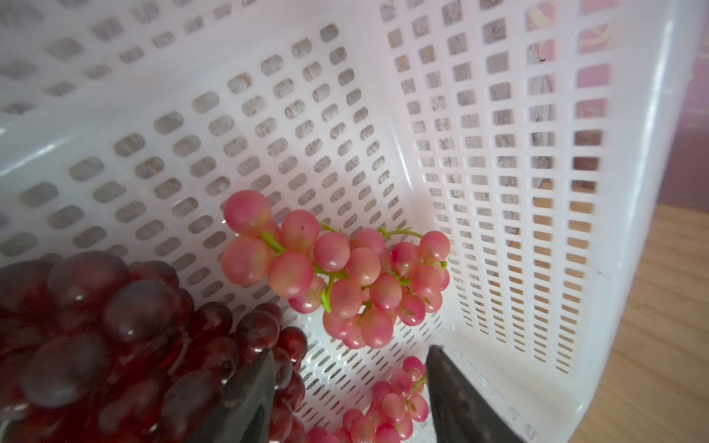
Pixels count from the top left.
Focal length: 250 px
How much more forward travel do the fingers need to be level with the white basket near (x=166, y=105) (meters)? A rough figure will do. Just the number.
0.04
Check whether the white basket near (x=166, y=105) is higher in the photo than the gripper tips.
yes
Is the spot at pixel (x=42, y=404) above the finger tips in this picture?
no
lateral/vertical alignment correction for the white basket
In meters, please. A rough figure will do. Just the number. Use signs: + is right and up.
[-0.07, 0.08]
